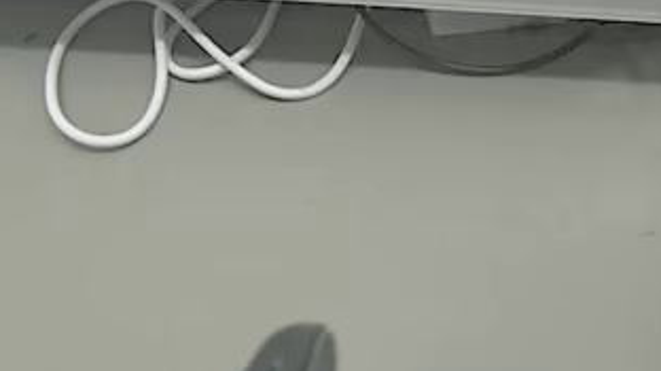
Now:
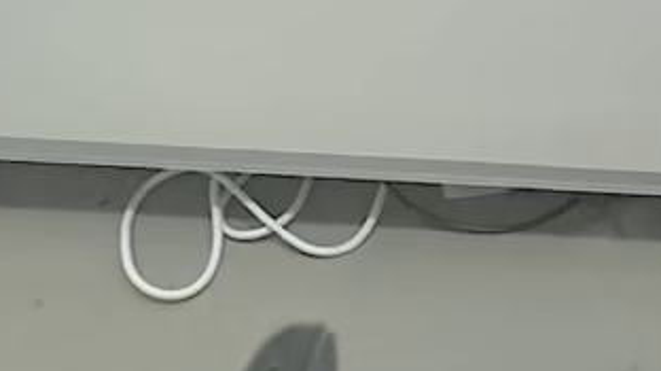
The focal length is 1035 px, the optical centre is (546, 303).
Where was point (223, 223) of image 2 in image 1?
[169, 60]
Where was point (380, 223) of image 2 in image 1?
[355, 60]
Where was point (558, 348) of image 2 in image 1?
[564, 209]
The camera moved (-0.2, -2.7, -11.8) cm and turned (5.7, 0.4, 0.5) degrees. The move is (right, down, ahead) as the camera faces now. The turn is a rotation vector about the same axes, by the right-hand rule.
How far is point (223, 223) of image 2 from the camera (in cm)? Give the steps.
In image 1: (169, 60)
Lens distortion: small
Corrected for the turn = (169, 60) rotated by (-5.7, -0.4, -0.5) degrees = (166, 169)
Parallax in x = 166 − 223 = -57 px
Pixels from centre = 166 − 546 = -380 px
Depth = (focal length × move right − pixels from centre × move ahead) ÷ parallax = (1035 × (-0.2) − (-380) × (-11.8)) ÷ (-57) = (-207 − 4484) ÷ (-57) = -4691 ÷ (-57) = 82.3 cm
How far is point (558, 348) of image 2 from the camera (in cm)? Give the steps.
In image 1: (564, 209)
Lens distortion: small
Corrected for the turn = (564, 209) rotated by (-5.7, -0.4, -0.5) degrees = (556, 312)
Parallax in y = 312 − 348 = -36 px
Pixels from centre = 312 − 303 = 9 px
Depth = (focal length × move down − pixels from centre × move ahead) ÷ parallax = (1035 × (-2.7) − 9 × (-11.8)) ÷ (-36) = (-2794.5 − (-106.2)) ÷ (-36) = -2688.3 ÷ (-36) = 74.7 cm
